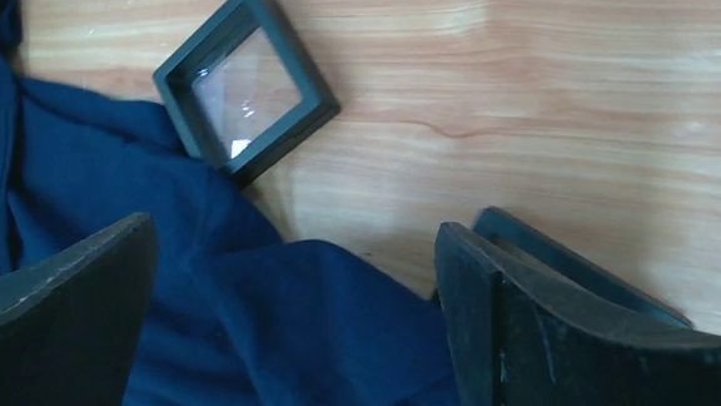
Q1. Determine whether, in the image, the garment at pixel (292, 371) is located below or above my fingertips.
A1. Below.

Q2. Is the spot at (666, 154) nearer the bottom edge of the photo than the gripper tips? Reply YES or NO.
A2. NO.

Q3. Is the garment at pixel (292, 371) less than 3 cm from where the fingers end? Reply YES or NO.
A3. NO.

